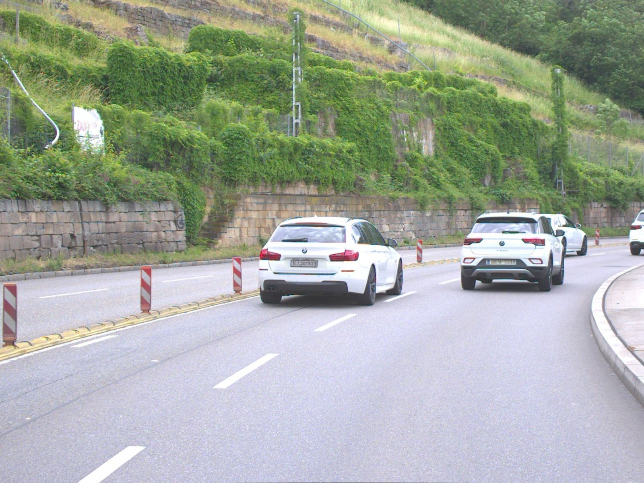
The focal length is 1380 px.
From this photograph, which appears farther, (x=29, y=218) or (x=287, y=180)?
(x=287, y=180)

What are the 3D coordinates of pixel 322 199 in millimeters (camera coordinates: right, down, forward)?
(10, -1525, 49763)

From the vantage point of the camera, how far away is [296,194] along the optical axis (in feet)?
157

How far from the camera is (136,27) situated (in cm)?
5360

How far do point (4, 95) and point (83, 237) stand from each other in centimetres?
394

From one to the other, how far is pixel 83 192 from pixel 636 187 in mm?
49384

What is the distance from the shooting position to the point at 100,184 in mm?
34983

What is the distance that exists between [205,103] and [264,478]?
40.7 meters

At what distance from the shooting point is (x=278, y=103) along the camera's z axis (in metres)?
54.9

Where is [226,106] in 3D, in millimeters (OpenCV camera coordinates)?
(-3206, -4516, 46408)

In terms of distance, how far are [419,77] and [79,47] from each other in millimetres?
22938

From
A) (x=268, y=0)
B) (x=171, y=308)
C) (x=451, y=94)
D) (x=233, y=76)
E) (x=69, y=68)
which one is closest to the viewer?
(x=171, y=308)

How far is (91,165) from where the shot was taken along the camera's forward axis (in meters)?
35.2

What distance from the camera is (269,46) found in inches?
2247

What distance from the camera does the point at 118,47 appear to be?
1893 inches

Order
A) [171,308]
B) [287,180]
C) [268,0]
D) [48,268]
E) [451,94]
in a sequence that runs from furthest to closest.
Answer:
[268,0] → [451,94] → [287,180] → [48,268] → [171,308]

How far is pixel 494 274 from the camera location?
26570 millimetres

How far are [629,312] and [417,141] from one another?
4201 centimetres

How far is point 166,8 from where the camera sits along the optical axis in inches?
2302

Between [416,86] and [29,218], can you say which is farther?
[416,86]

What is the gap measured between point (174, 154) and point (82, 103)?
4.94m

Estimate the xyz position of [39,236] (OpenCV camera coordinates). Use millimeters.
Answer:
(-6562, -116, 32118)
